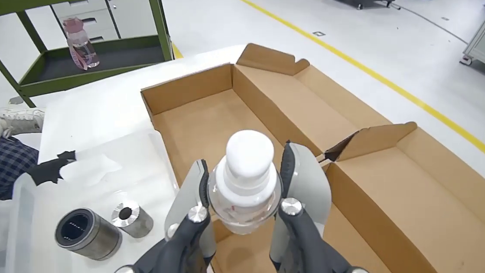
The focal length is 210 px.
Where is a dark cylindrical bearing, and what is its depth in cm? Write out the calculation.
Position in the image: (74, 233)
Endpoints: (59, 222), (119, 245)
Size in the image = √((119 − 59)² + (245 − 222)²) = 64 px
Actual size ≈ 8.1 cm
Distance = focal length × actual size / size in the image = 210 × 8.1 / 64 = 26.6 cm
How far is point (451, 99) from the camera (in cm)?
153.8
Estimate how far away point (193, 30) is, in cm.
220.1
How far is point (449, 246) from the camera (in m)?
0.24
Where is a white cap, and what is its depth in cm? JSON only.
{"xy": [246, 173], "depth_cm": 7.9}
